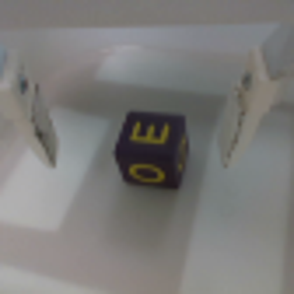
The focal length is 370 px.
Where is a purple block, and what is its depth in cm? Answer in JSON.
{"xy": [148, 152], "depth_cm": 20.0}
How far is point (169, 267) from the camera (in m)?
0.196
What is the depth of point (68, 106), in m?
0.274
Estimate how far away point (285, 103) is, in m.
0.253
